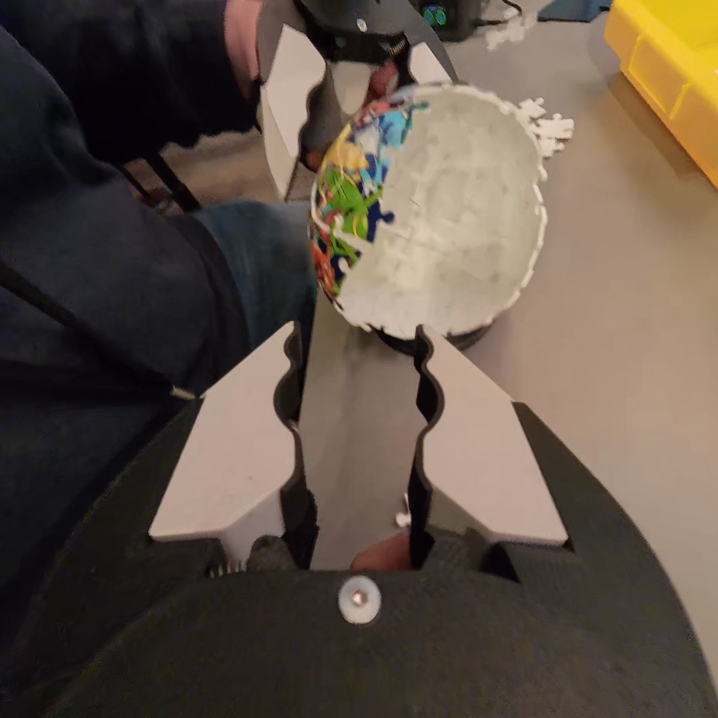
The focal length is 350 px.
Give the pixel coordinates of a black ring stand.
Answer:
[468,340]

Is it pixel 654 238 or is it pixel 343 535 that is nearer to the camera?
pixel 343 535

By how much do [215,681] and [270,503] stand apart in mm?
28

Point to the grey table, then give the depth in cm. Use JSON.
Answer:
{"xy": [639, 372], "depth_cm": 19.8}

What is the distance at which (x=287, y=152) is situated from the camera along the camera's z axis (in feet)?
0.604

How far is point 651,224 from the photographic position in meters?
0.243

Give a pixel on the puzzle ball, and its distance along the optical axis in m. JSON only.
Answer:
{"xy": [446, 215], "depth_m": 0.190}

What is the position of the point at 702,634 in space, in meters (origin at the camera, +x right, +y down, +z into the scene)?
(0.141, 0.113, 0.143)

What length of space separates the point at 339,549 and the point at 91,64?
0.400m

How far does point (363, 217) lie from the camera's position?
6.05 inches

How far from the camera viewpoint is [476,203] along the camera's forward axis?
186 millimetres

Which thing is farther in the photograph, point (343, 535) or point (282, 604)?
point (343, 535)

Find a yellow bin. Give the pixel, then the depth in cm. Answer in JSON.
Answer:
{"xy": [697, 94], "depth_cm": 22.4}

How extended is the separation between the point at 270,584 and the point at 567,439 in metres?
0.190

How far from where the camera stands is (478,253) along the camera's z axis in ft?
0.647

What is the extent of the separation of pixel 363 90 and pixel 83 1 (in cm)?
22.9

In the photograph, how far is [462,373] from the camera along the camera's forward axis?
0.338 ft

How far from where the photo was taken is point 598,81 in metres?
0.333

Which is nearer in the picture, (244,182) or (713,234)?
(713,234)

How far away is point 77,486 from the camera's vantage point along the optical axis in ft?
0.545

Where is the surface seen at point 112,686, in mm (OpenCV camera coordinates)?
(-29, 39, 41)
